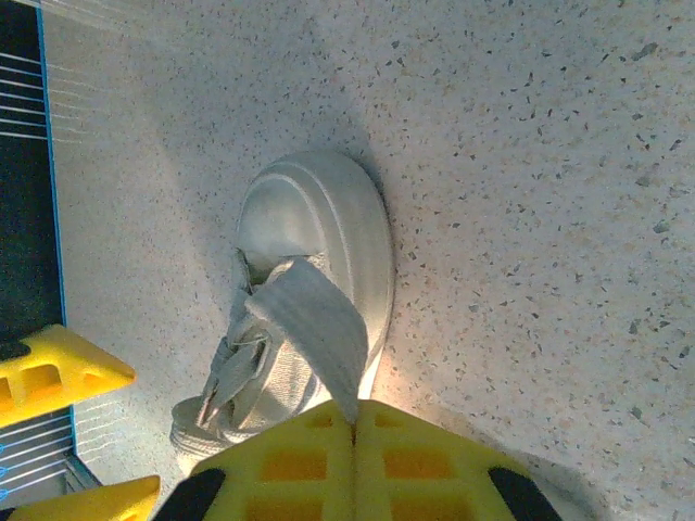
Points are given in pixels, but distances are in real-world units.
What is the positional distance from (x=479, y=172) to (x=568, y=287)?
61 millimetres

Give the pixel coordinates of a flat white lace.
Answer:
[315, 319]

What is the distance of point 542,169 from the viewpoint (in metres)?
0.171

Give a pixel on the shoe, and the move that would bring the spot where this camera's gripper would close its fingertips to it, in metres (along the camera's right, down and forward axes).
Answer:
(326, 232), offset (-0.012, -0.049, 0.102)

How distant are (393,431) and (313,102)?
22.0 centimetres

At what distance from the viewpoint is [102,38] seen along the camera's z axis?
453 mm

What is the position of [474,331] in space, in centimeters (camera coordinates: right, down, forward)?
(5.8, 3.1, 19.6)

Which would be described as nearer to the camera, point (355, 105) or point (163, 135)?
point (355, 105)

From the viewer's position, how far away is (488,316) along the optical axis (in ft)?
0.627

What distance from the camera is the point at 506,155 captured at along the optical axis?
0.589 ft

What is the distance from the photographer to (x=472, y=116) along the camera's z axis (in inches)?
7.40

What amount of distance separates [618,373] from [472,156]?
0.345 feet

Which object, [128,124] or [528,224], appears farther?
[128,124]

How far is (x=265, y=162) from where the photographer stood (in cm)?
28.7

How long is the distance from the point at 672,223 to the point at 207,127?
0.303 metres

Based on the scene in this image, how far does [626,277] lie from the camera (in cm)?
15.4

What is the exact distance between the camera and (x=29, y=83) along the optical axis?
0.630 m

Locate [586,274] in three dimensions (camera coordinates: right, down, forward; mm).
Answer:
(92, 4, 163)

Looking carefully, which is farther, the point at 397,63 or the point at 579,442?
the point at 397,63
